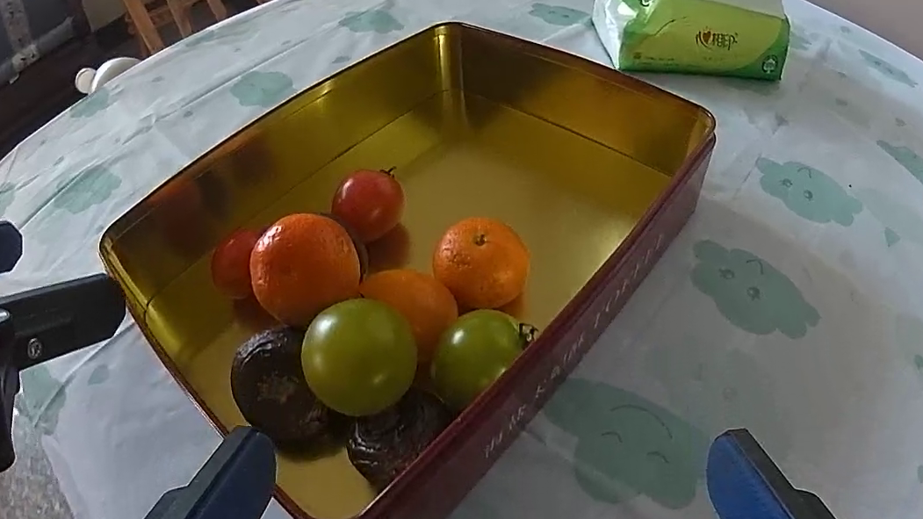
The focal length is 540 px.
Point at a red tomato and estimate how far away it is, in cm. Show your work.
Pixel: (367, 201)
Edges: (345, 179), (396, 228)
Span in pixels = √((396 − 345)² + (228 − 179)²) = 71 px
Physical span ≈ 3.2 cm
Depth = focal length × physical span / span in pixels = 540 × 3.2 / 71 = 24.3 cm
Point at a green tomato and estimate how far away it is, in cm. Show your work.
Pixel: (360, 354)
Edges: (306, 383), (411, 331)
Span in pixels = √((411 − 306)² + (383 − 331)²) = 117 px
Physical span ≈ 3.6 cm
Depth = focal length × physical span / span in pixels = 540 × 3.6 / 117 = 16.6 cm
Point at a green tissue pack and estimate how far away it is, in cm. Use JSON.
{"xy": [693, 20], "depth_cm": 31.8}
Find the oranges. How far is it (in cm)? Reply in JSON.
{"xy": [303, 265], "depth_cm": 17.4}
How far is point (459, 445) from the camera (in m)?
0.139
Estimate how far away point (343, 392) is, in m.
0.155
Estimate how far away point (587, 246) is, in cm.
24.4
